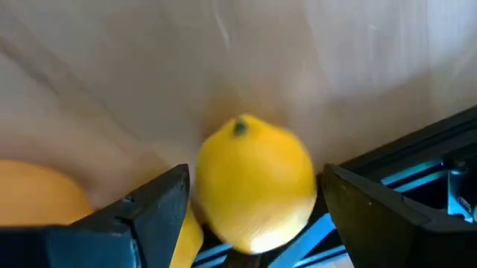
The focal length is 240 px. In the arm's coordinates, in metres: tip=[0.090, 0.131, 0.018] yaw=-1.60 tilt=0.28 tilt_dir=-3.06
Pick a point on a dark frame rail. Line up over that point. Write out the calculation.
Dark frame rail: at (417, 156)
Where the gripper would land: (261, 174)
Gap right in the picture ~ 0.084 m
Gap up in the picture ~ -0.005 m (measured in the arm's xy plane; from this camera angle, the point appears above the landing spot)
Picture right, in the arm's axes = (cos(yaw), sin(yaw)) = (cos(-1.60), sin(-1.60)) = (-0.029, -1.000)
Picture up, in the arm's axes = (-sin(yaw), cos(yaw)) = (1.000, -0.029)
Move = gap right * picture right + gap up * picture up = 0.084 * (-0.029, -1.000) + (-0.005) * (1.000, -0.029) = (-0.007, -0.084) m
Goal = tip + move = (0.090, 0.131) + (-0.007, -0.084) = (0.083, 0.047) m
Distance to move = sqrt((-0.007)**2 + (-0.084)**2) = 0.084 m
Lined up already (within 0.02 m)? 0.084 >= 0.02, so no
